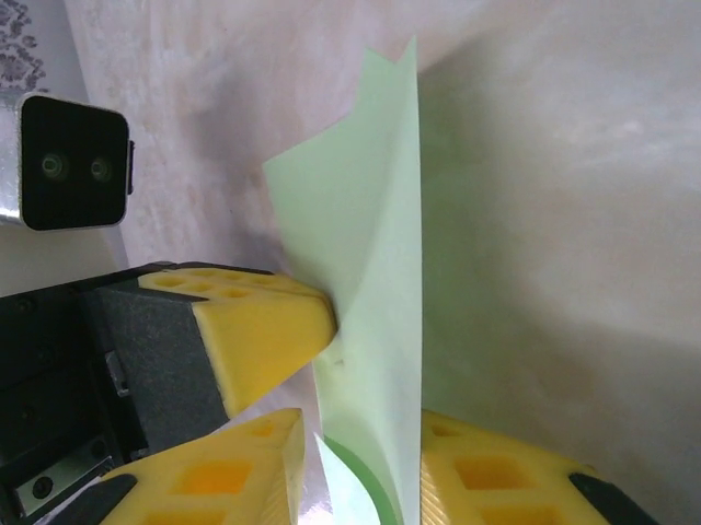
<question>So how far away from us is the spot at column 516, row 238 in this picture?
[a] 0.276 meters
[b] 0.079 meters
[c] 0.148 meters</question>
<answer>[b] 0.079 meters</answer>
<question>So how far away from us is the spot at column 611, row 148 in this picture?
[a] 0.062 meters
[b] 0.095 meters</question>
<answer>[a] 0.062 meters</answer>
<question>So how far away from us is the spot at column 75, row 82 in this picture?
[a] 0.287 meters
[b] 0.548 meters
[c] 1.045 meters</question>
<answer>[b] 0.548 meters</answer>
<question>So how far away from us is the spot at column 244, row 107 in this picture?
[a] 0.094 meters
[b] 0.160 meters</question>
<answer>[b] 0.160 meters</answer>
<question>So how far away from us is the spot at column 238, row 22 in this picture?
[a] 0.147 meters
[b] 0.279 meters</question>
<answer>[a] 0.147 meters</answer>
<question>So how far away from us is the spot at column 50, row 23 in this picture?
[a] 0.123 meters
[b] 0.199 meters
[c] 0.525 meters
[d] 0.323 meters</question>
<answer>[c] 0.525 meters</answer>
